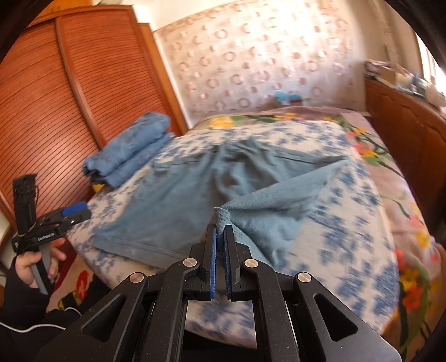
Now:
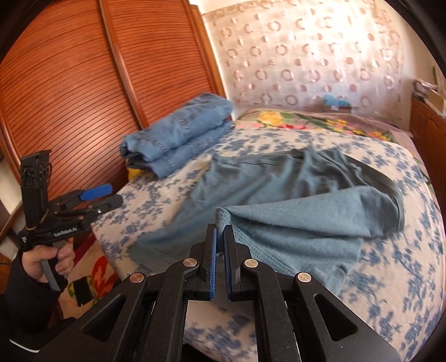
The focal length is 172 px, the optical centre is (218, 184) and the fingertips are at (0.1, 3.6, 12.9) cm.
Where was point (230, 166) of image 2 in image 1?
[163, 168]
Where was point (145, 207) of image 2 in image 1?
[104, 211]
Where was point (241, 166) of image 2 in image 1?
[171, 167]
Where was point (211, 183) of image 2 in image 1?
[149, 184]
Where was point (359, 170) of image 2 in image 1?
[271, 150]
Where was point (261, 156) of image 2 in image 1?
[188, 157]
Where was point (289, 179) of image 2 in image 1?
[204, 170]
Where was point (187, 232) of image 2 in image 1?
[131, 221]
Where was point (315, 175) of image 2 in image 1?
[228, 162]
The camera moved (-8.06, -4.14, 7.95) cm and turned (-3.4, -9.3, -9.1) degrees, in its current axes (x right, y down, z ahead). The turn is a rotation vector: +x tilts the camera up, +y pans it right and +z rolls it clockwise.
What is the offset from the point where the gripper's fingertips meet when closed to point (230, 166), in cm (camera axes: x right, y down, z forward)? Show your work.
Match in image 1: (163, 168)
Lens distortion: too large to triangulate
Estimated depth: about 32.5 cm
Right of the camera = (x - centre x) * depth / focal length = (230 - 218) * 32.5 / 172 = 2.3 cm
Down from the camera = (y - centre y) * depth / focal length = (166 - 184) * 32.5 / 172 = -3.4 cm
Offset = (right, down, depth) - fingertips = (2.3, -3.4, 32.5) - (0.1, 3.6, 12.9) = (2.2, -7.0, 19.6) cm
Between the fingers? no
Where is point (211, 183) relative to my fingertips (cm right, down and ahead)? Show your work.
Match in image 1: (149, 184)
Lens distortion: too large to triangulate
Estimated depth: about 30.6 cm
Right of the camera = (x - centre x) * depth / focal length = (211 - 218) * 30.6 / 172 = -1.2 cm
Down from the camera = (y - centre y) * depth / focal length = (183 - 184) * 30.6 / 172 = -0.2 cm
Offset = (right, down, depth) - fingertips = (-1.2, -0.2, 30.6) - (0.1, 3.6, 12.9) = (-1.3, -3.8, 17.7) cm
Between the fingers? no
